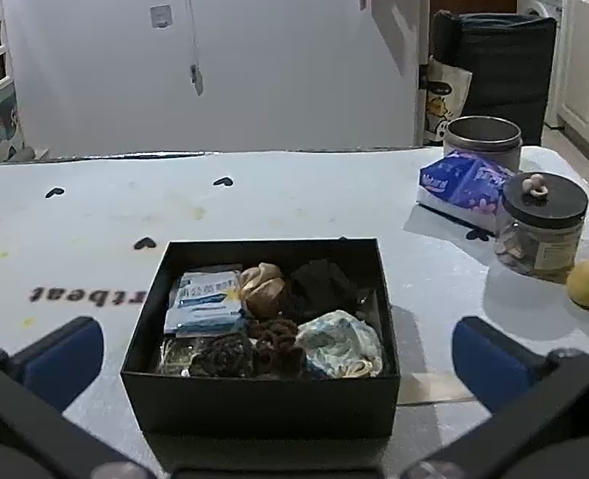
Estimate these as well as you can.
Operator: camera to point column 283, row 231 distance pls
(in metres) Return JSON.
Robot: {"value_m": 0.64}
Operator: Compute the depth of the box at column 264, row 400 in camera coordinates. (in metres) Return JSON.
Robot: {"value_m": 0.37}
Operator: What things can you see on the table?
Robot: Black box of small items, lidded jar, purple soft pack, open round container, yellowish round object.
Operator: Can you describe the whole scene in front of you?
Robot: An open black box filled with small items, including bunched-up fabric pieces and a blue-and-white packet, sits on a white table printed with small dark hearts. To the right are a lidded clear jar, a purple and white soft pack, an open round container and part of a yellowish round object. Behind the table are a pale wall or panel and a dark bin-like object, and two dark gripper pads show at the sides of the view.
Operator: distance camera point column 267, row 74
(in metres) Return JSON.
Robot: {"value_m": 1.36}
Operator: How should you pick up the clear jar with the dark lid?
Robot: Grip it gently around its body and keep it upright, rather than lifting it by the lid.
